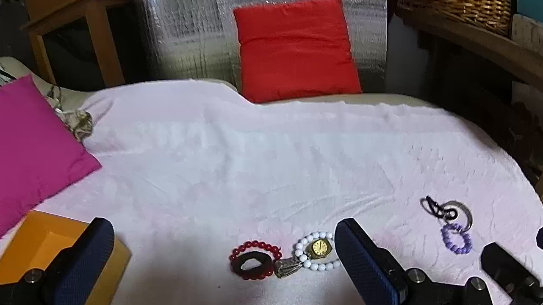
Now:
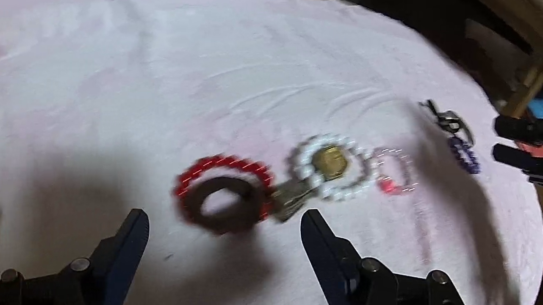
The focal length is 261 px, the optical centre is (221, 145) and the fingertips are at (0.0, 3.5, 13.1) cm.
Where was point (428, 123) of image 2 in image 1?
[423, 215]
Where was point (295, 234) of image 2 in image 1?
[285, 285]
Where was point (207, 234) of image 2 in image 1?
[241, 279]
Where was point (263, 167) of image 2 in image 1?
[277, 249]
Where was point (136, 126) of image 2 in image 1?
[215, 221]
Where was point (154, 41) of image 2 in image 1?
[233, 164]
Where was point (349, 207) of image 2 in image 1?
[321, 274]
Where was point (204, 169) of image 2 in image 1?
[247, 247]
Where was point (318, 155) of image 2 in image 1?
[310, 244]
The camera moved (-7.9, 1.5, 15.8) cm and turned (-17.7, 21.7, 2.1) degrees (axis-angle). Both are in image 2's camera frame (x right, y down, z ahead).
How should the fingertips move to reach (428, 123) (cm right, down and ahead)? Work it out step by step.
Match in image 1: (423, 215)
Lens distortion: noticeable, but triangulation still works here
Corrected for the turn = (423, 215) rotated by (17.7, -21.7, -2.1) degrees = (293, 123)
Disparity in x = 293 - 428 = -135 px
Pixels from centre = 293 - 221 = 72 px
Depth = (focal length * move right - pixels from centre * move ahead) / disparity = (261 * (-7.9) - 72 * 15.8) / (-135) = (-2061.9 - 1137.6) / (-135) = -3199.5 / (-135) = 23.7 cm
Right of the camera: about 24.6 cm
Down from the camera: about -2.7 cm
From the fingertips = (right, down, depth) - fingertips = (24.6, -2.7, 23.7) - (0.0, 3.5, 13.1) = (24.6, -6.2, 10.6) cm
Would the fingertips close on that exact spot? no
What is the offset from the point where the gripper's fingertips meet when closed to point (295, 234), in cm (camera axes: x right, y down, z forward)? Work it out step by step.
Match in image 1: (285, 285)
Lens distortion: too large to triangulate
Estimated depth: about 15.2 cm
Right of the camera: about 4.6 cm
Down from the camera: about 5.6 cm
From the fingertips = (right, down, depth) - fingertips = (4.6, 5.6, 15.2) - (0.0, 3.5, 13.1) = (4.6, 2.1, 2.1) cm
Would the fingertips close on that exact spot? no
